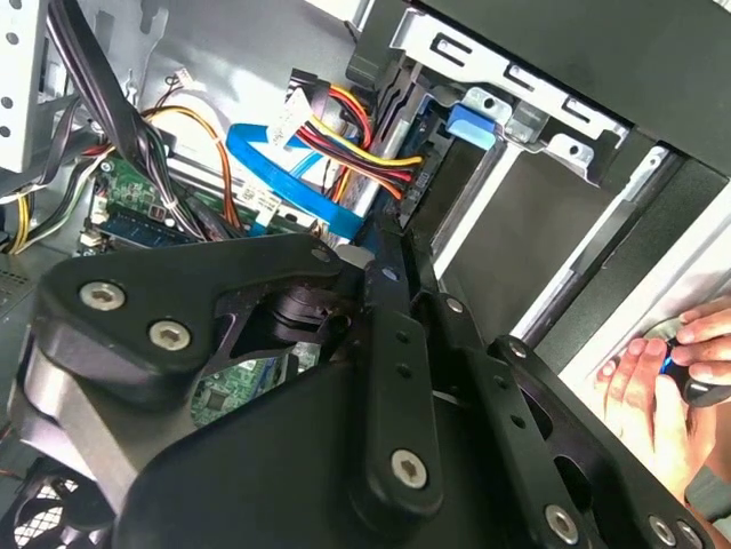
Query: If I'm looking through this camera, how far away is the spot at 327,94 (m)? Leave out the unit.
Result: 0.171
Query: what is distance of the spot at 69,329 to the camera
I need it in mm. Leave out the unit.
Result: 62
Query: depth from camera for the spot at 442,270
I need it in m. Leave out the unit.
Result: 0.184
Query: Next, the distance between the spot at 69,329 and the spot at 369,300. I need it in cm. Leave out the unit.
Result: 5.9
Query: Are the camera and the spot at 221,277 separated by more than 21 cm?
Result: no
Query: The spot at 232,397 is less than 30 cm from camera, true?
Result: no
